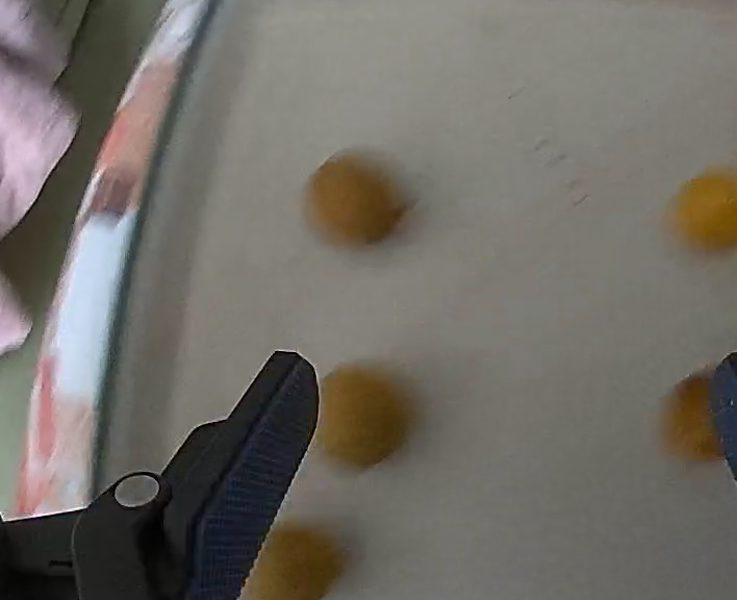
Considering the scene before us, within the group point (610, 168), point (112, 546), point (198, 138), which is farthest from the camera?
point (198, 138)

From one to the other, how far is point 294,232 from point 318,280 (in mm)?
18

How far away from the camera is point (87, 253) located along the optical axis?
221 mm

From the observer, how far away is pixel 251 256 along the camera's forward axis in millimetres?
201

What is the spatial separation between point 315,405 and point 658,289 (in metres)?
0.101

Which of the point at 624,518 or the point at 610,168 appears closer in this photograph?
the point at 624,518

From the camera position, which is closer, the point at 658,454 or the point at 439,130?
the point at 658,454

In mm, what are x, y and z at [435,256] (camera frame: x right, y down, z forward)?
(19, -12, 183)

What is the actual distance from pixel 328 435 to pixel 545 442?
5.6 centimetres

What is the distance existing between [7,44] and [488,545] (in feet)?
1.550

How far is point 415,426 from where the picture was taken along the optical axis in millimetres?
172

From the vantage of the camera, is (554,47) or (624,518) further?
(554,47)

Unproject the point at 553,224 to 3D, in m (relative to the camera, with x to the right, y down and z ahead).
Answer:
(0.052, -0.021, 0.175)

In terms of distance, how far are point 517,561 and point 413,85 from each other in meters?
0.147

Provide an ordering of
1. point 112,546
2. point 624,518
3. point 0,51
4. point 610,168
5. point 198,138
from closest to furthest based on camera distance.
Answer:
point 112,546 < point 624,518 < point 610,168 < point 198,138 < point 0,51

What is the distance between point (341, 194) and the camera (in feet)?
0.562

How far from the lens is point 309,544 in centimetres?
15.8

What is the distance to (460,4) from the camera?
0.672 feet

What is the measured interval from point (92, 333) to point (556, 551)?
0.533ft

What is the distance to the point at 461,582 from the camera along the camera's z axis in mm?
159

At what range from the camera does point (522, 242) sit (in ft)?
0.580

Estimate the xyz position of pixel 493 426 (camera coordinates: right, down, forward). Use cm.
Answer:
(3.2, 3.4, 16.6)

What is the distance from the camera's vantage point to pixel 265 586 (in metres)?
0.153
